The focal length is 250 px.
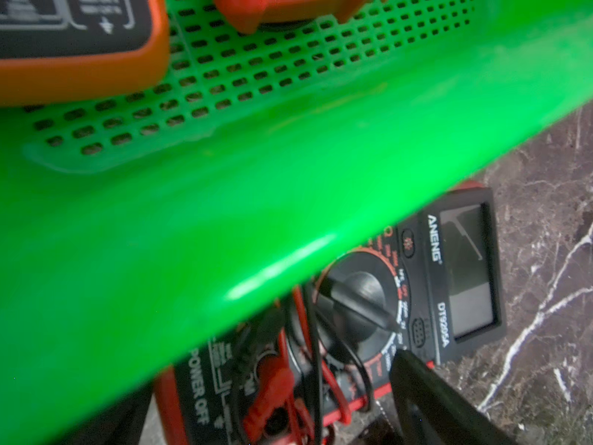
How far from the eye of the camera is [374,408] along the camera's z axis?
156 millimetres

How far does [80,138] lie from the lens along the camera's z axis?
0.092 meters

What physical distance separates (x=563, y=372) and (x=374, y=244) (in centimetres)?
24.1

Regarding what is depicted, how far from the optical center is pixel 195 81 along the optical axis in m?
0.111

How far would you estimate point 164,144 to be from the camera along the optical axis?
105 millimetres

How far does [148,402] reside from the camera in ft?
0.277

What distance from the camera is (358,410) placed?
14.7 centimetres

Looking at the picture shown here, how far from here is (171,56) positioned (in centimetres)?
10.5

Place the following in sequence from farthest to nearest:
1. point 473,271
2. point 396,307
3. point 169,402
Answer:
point 473,271 → point 396,307 → point 169,402

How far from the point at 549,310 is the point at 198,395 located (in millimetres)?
290

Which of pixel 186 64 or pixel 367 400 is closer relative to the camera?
pixel 186 64

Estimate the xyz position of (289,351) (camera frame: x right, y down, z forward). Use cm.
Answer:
(-0.4, 6.1, 12.5)

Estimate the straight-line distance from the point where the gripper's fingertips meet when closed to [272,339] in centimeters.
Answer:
2.7

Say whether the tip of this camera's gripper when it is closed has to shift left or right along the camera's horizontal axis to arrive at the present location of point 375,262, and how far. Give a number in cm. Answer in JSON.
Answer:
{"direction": "right", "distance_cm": 5.5}

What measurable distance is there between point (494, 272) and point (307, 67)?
0.625ft

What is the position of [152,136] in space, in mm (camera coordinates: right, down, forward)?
(-63, -35, 103)

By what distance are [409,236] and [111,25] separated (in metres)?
0.170

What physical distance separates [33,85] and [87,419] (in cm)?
8.7

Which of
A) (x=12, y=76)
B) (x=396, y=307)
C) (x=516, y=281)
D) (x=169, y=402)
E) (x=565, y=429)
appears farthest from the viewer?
(x=565, y=429)

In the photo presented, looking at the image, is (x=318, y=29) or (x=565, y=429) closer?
(x=318, y=29)

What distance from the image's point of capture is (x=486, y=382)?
0.201m

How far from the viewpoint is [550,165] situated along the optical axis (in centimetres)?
23.7

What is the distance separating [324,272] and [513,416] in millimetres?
210

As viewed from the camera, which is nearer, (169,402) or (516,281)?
(169,402)

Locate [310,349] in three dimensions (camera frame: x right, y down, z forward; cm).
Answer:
(0.6, 6.0, 12.8)

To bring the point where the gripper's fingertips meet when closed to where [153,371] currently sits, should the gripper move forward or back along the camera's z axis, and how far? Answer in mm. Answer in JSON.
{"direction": "back", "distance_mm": 47}

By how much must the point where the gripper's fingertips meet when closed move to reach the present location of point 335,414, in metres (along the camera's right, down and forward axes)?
(0.030, 0.044, 0.038)
